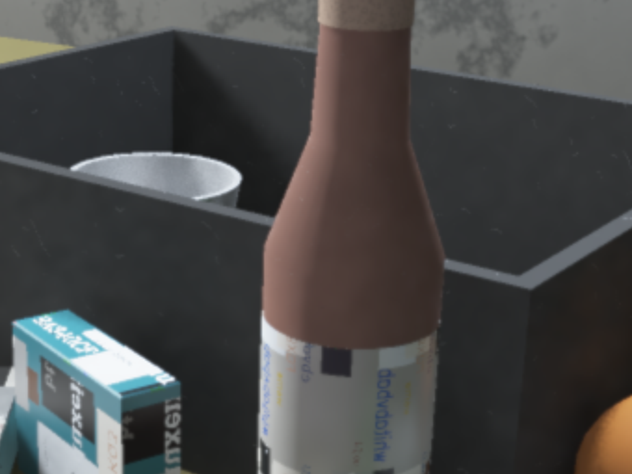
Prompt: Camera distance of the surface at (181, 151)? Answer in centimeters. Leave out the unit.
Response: 97.0

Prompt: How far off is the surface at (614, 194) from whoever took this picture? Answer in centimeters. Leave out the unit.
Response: 80.8

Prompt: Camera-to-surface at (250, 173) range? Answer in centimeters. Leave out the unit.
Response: 94.3

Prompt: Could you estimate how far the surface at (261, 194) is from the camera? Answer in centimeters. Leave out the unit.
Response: 94.2

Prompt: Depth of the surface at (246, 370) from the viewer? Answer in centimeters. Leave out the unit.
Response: 59.8

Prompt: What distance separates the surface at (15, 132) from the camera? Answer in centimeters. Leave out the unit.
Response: 84.5

